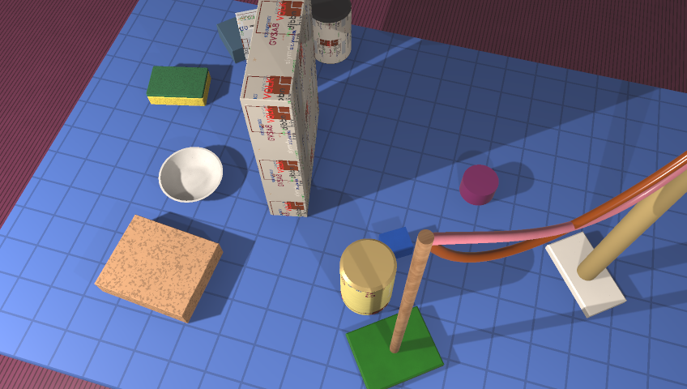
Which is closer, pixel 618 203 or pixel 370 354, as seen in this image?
pixel 618 203

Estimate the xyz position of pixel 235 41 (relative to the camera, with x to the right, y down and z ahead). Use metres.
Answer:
(-0.190, -0.268, 1.042)

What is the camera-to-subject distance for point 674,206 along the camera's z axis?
922 millimetres

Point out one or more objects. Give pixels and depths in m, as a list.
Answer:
- can (331,30): 0.981 m
- block (232,39): 1.044 m
- bowl (190,174): 0.951 m

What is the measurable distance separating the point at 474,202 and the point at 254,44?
42.3cm

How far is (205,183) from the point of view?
0.94 meters

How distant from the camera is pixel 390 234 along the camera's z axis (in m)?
0.87

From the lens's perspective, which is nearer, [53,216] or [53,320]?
[53,320]

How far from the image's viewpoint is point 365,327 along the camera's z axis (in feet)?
2.69

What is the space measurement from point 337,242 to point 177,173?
28.2 cm

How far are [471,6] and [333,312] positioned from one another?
56.69 inches

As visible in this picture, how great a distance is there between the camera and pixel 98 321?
84.4cm

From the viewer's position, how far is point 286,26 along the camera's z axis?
2.327 ft

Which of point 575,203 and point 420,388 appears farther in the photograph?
point 575,203

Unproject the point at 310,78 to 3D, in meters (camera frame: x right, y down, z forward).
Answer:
(-0.047, -0.166, 0.848)

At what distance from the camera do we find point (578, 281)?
2.789 feet

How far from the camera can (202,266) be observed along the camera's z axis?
84.5 centimetres

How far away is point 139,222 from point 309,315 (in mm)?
288
